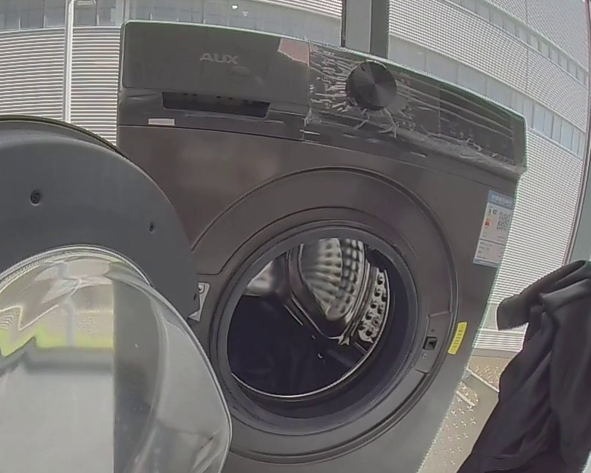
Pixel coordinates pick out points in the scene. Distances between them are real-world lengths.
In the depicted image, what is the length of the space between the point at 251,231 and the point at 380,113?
21.6 centimetres

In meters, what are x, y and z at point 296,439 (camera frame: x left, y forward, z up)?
(-0.020, 0.566, -0.317)

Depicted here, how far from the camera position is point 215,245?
46.7 cm

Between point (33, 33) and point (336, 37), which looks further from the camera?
point (336, 37)

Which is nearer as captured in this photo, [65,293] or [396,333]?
[65,293]

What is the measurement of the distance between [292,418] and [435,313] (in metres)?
0.278

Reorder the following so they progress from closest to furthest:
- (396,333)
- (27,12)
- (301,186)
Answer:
(301,186)
(396,333)
(27,12)

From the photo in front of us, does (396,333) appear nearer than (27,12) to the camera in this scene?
Yes

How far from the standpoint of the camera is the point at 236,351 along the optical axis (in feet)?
2.303

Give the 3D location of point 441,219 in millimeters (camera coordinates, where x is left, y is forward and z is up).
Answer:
(-207, 568, 29)

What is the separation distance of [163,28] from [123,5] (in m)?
0.857

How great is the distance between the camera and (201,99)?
424mm

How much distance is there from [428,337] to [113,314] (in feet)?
1.696

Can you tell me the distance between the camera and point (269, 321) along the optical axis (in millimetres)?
743

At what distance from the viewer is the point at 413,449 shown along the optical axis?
0.659 m

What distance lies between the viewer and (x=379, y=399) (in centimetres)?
60.5

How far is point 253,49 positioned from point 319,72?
0.081 metres

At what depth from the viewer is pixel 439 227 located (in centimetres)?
57.2

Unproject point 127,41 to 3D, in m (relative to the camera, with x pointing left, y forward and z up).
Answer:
(0.166, 0.390, 0.229)

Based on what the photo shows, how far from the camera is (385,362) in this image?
0.619m

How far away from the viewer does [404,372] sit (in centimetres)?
61.0

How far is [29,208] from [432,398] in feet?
2.200

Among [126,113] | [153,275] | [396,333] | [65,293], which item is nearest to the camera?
[65,293]
